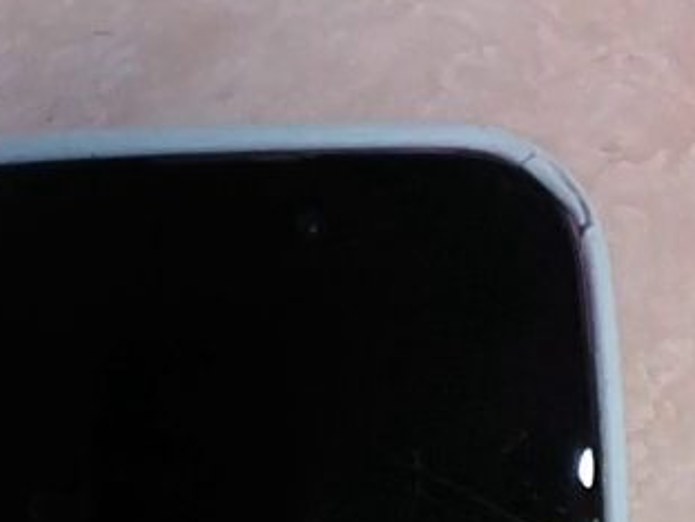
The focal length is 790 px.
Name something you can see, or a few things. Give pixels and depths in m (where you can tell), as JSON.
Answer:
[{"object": "black phone", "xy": [230, 482], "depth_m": 0.065}, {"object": "light blue phone case", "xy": [208, 143]}]

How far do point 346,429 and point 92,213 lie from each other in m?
0.029

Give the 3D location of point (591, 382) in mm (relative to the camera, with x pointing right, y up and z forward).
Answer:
(23, -11, 70)

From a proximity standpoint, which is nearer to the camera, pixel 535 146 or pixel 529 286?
pixel 529 286

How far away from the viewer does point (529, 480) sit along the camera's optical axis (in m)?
0.068

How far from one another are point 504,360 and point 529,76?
0.212m

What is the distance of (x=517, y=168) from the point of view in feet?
0.239

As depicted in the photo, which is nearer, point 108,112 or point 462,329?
point 462,329

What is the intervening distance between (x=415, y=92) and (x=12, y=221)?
0.688 feet

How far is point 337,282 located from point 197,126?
202 millimetres

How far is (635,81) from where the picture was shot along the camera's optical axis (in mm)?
262

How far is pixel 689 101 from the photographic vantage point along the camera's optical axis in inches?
10.22

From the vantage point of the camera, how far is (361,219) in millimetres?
71

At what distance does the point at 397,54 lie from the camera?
267 millimetres

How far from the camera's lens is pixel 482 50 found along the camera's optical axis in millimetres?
267

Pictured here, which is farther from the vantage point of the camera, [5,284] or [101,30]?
[101,30]

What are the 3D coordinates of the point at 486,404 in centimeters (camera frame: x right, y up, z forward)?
(1.3, -1.3, 6.9)

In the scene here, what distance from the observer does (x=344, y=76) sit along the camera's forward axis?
26.4 centimetres
